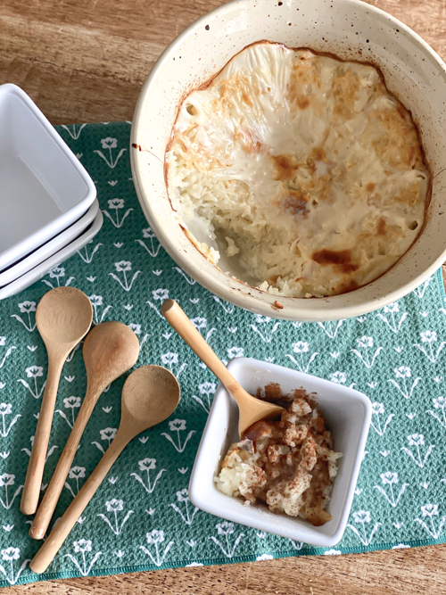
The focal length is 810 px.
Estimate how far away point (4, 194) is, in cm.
52.7
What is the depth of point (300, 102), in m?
0.52
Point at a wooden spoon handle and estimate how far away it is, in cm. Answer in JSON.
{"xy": [42, 439], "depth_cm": 50.8}
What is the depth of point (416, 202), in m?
0.50
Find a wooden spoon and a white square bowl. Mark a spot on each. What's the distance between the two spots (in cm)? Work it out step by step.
Wooden spoon: at (58, 342), depth ≈ 52.0 cm
White square bowl: at (225, 433), depth ≈ 50.0 cm
Gap in the image plane ≈ 12.0 cm
Depth gap = 52.0 - 50.0 = 2.0 cm
Distance = √(gap in the image plane² + depth gap²) = √(12.0² + 2.0²) = 12.2 cm
